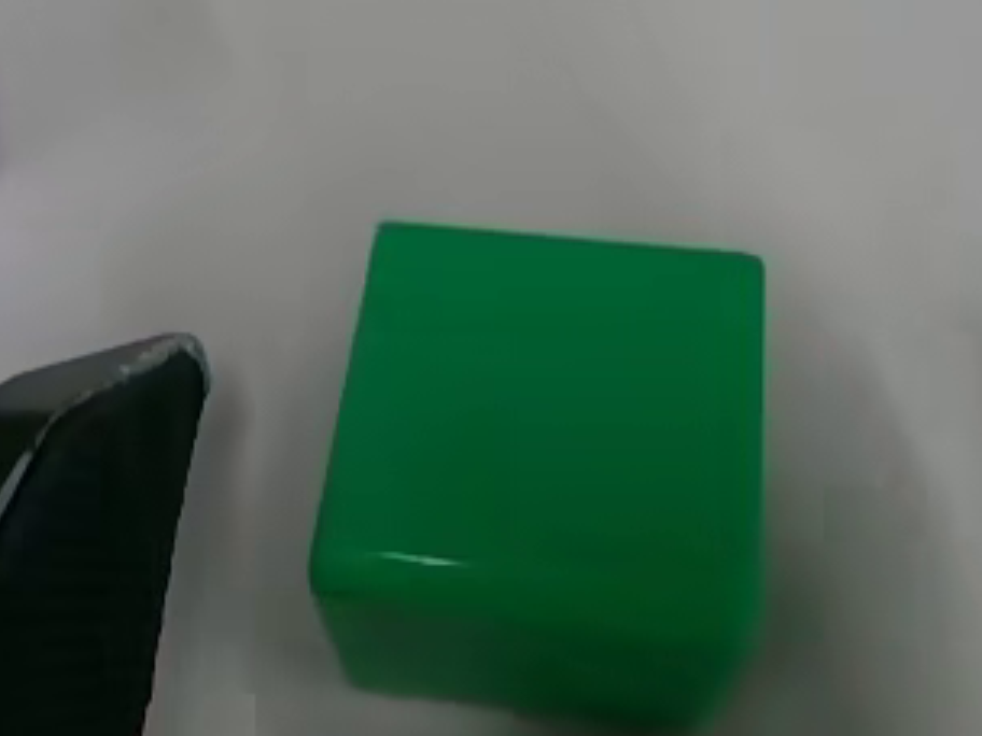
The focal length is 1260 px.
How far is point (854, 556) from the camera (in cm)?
10.6
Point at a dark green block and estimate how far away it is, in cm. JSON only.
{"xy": [541, 469], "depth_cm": 8.2}
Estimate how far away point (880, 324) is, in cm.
11.8
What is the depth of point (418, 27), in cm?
13.7
